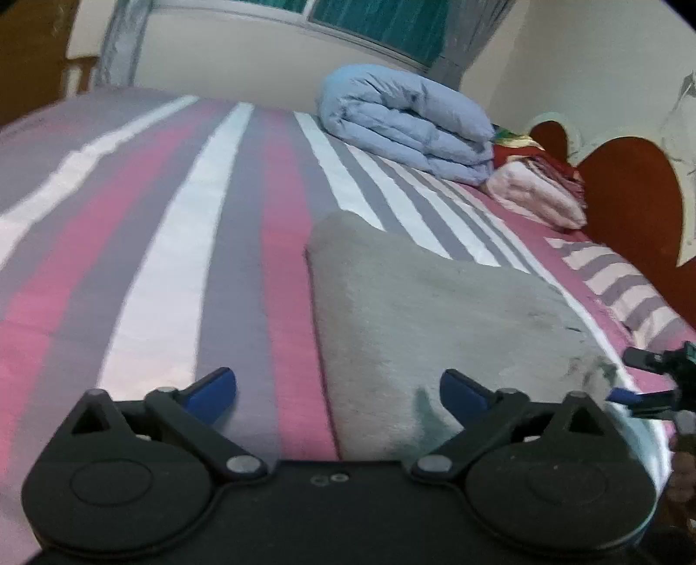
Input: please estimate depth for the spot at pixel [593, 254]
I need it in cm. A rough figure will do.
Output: 72 cm
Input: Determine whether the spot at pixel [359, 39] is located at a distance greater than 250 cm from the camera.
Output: nope
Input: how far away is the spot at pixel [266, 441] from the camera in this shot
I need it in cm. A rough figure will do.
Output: 15 cm
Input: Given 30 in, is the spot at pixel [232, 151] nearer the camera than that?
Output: yep
